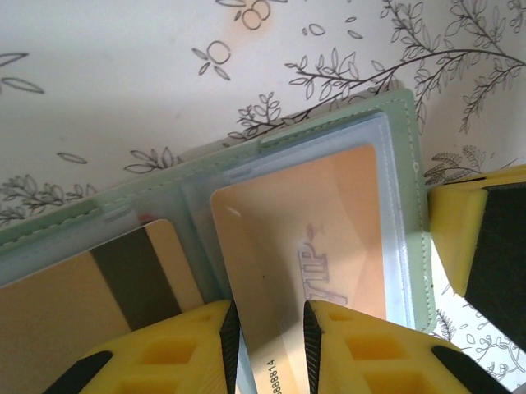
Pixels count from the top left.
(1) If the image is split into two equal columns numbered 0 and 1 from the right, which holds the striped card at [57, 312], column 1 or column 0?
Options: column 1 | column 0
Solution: column 1
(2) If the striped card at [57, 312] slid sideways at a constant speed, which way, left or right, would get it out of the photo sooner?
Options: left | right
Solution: left
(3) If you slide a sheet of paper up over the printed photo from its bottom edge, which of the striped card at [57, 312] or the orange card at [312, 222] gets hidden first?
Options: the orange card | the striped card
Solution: the striped card
